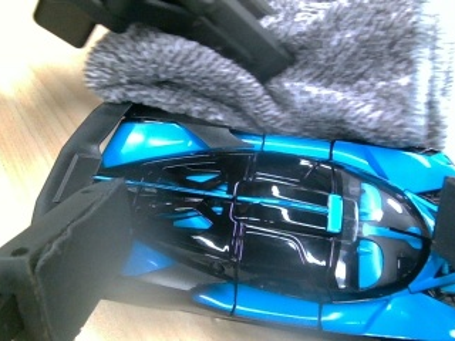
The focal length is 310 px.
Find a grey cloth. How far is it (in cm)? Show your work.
Location: (361, 90)
Edges: (90, 55), (450, 75)
Span in pixels = sqrt((450 - 90)**2 + (75 - 55)**2) = 361 px
True span ~ 11.9 cm
Distance from the camera = focal length * true span / span in pixels = 310 * 11.9 / 361 = 10.2 cm
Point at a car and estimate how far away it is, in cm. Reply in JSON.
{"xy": [282, 223], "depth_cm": 8.8}
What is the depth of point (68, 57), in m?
0.169
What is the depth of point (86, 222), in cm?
6.1
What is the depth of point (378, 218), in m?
0.098
